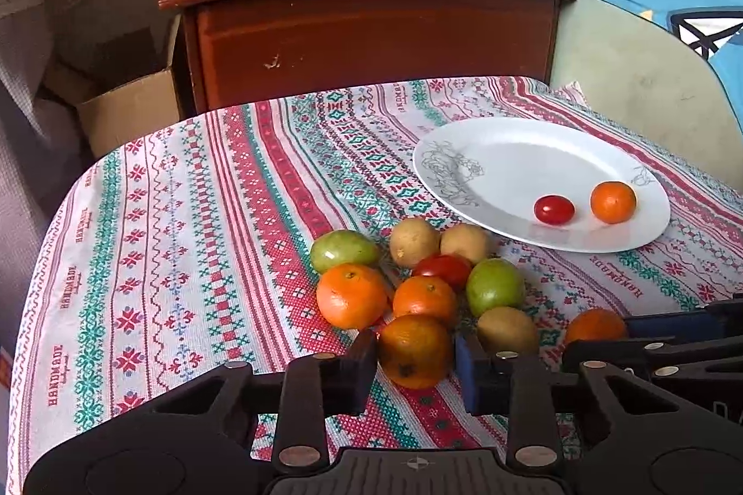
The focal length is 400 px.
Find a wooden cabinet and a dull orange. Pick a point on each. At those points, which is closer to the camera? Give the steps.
Wooden cabinet: at (363, 30), depth ~ 34.8 cm
Dull orange: at (415, 350), depth ~ 14.8 cm
Depths: 14.8 < 34.8
Closer: dull orange
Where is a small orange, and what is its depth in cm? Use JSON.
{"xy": [613, 202], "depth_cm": 24.7}
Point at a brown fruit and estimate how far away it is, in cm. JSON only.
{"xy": [507, 329], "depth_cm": 15.5}
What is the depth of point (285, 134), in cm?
34.4
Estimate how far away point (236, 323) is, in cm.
18.4
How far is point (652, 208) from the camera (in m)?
0.268
